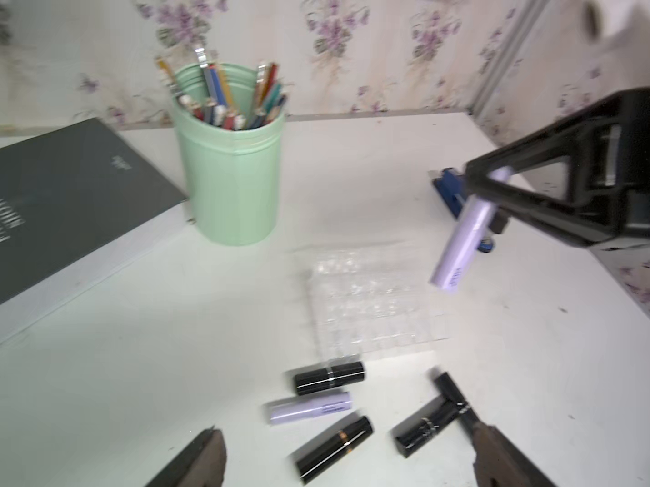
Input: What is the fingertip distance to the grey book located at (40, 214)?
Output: ~383 millimeters
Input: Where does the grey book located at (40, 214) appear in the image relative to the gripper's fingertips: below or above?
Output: above
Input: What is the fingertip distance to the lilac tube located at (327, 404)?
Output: ~225 millimeters
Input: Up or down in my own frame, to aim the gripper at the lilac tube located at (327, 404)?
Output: down
